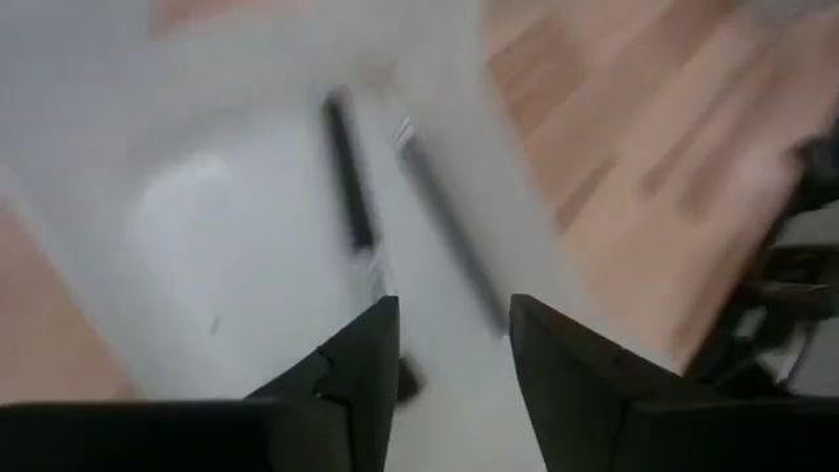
Question: would 10 cm of forward travel leave the gripper short of the dark-handled brush @ (365, 236)
A) Yes B) No
Answer: B) No

Question: left or right of the jaws: the dark-handled brush @ (365, 236)
A) right B) left
Answer: B) left

